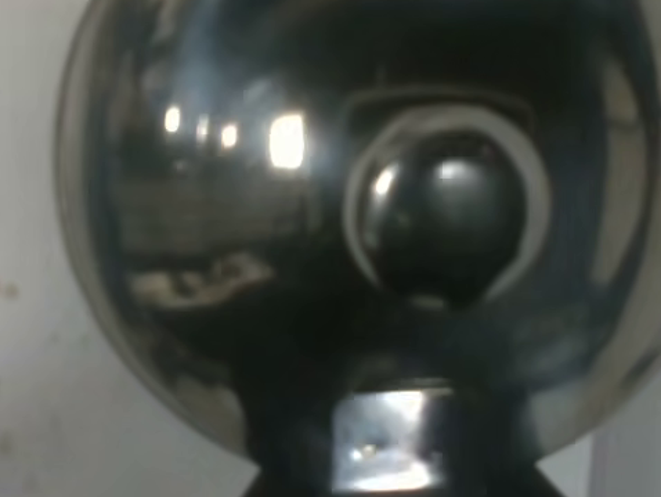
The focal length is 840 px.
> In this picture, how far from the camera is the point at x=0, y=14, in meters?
0.16 m.
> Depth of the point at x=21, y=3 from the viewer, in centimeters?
16 cm.
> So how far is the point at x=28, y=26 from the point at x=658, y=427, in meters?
0.33 m.
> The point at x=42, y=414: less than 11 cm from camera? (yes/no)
No.
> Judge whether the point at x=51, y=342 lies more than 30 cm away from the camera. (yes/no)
No.
